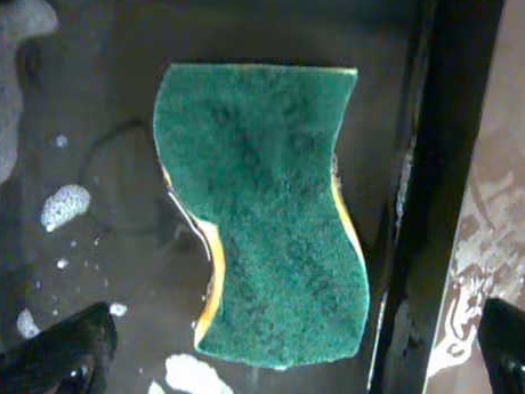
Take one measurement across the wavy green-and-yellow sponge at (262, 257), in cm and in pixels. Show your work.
Actual size ≈ 11.4 cm
Opposite edges: (252, 64), (269, 367)
Size in the image = √((269 − 252)² + (367 − 64)²) = 303 px
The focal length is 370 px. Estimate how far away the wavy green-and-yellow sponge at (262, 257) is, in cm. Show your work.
Distance from the camera = focal length × actual size ÷ size in the image = 370 × 11.4 ÷ 303 = 13.9 cm
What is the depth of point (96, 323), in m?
0.087
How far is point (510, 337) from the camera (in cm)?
8.2
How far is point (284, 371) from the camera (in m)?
0.180
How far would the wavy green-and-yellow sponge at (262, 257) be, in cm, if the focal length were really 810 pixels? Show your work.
Distance from the camera = focal length × actual size ÷ size in the image = 810 × 11.4 ÷ 303 = 30.5 cm
